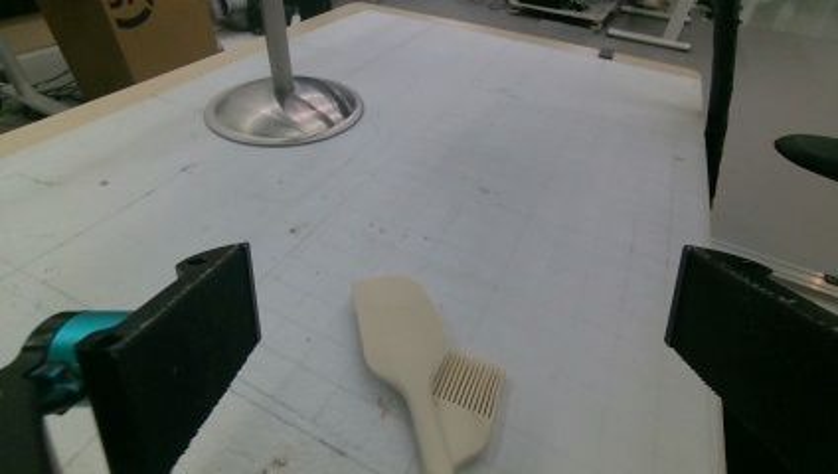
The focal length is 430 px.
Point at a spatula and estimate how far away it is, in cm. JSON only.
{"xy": [449, 390], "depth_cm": 20.2}
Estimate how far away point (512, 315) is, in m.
0.245
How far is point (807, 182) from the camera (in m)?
1.571
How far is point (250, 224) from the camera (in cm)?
28.9
